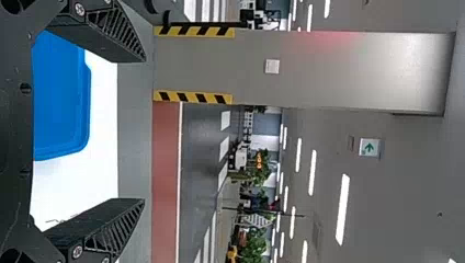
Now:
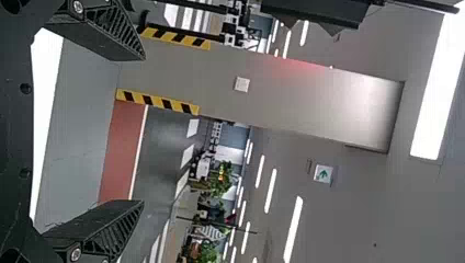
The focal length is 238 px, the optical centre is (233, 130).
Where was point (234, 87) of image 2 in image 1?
[264, 70]
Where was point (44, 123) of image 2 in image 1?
[113, 117]
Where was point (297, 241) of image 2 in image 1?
[348, 220]
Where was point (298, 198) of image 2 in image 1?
[344, 177]
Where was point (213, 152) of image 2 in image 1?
[248, 142]
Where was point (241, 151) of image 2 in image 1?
[276, 138]
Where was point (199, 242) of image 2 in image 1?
[246, 231]
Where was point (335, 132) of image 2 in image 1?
[378, 100]
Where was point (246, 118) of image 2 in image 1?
[281, 101]
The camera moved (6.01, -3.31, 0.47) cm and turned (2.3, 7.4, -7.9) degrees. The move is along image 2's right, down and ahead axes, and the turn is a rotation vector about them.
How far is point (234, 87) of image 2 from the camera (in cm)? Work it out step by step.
Match in image 1: (264, 70)
Lens distortion: small
With the camera's turn undone = (264, 70) rotated by (-2.3, -7.4, 7.9) degrees = (240, 83)
Parallax in x = 240 - 234 = 6 px, too small to triangulate
Depth ≈ 218.1 cm
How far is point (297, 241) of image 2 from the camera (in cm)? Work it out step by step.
Match in image 1: (348, 220)
Lens distortion: small
With the camera's turn undone = (348, 220) rotated by (-2.3, -7.4, 7.9) degrees = (300, 239)
Parallax in x = 300 - 297 = 3 px, too small to triangulate
Depth ≈ 378.1 cm
